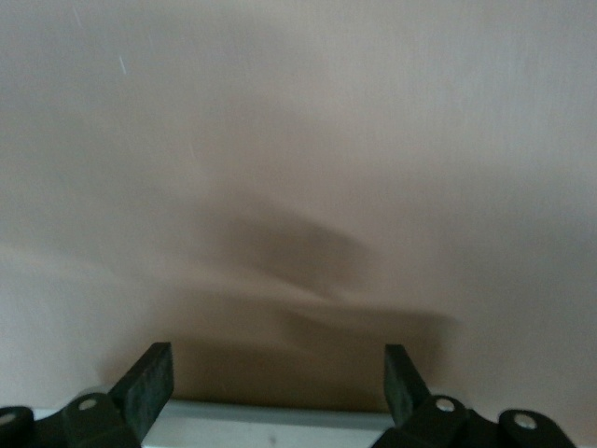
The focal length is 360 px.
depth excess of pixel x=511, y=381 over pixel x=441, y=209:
4.3 centimeters
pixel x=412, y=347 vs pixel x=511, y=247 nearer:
pixel x=511, y=247
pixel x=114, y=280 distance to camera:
21.2 centimeters
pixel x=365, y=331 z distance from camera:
21.3 centimeters
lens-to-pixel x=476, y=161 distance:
16.7 centimeters
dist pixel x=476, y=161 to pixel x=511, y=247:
5.2 centimeters
